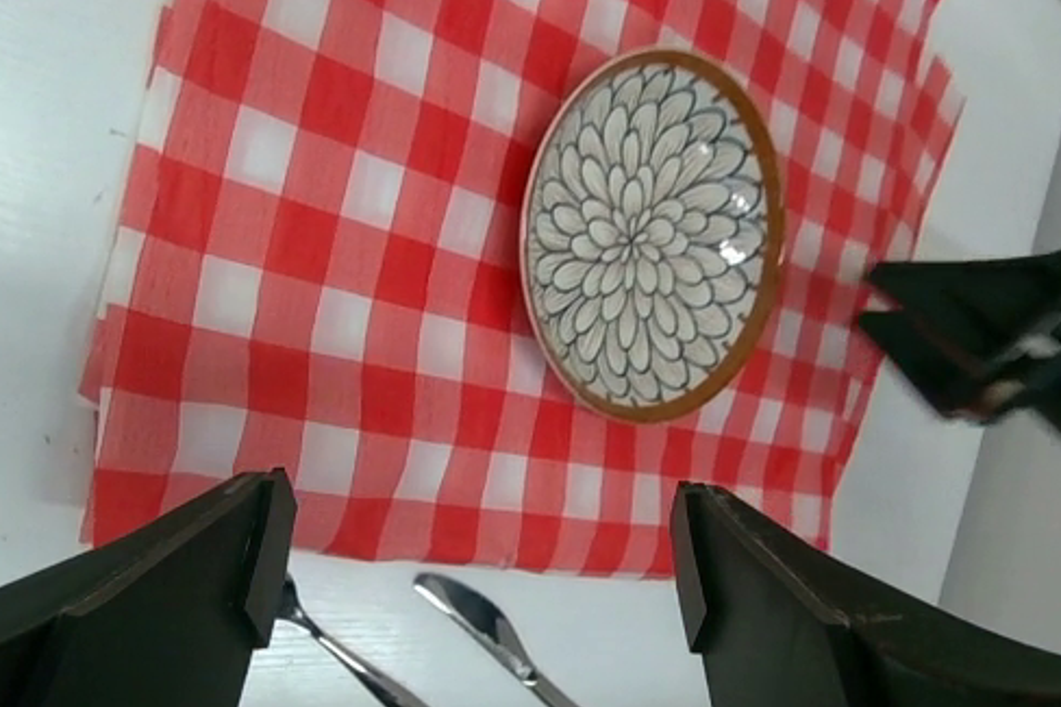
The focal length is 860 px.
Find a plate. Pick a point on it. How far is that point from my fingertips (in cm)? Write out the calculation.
Where the fingertips would meet: at (476, 497), depth ≈ 14.9 cm
Plate: at (653, 225), depth ≈ 50.3 cm
Forward = object depth − fingertip depth = 50.3 − 14.9 = 35.4 cm
Right of the fingertips ≈ 9.0 cm
Down from the fingertips ≈ -12.0 cm
Total distance = √(forward² + right² + down²) = √(35.4² + 9.0² + (-12.0)²) = 38.4 cm
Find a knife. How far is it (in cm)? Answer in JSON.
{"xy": [459, 601], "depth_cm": 47.7}
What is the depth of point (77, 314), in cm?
33.7
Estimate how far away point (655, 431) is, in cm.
54.1
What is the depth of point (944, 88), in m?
0.677
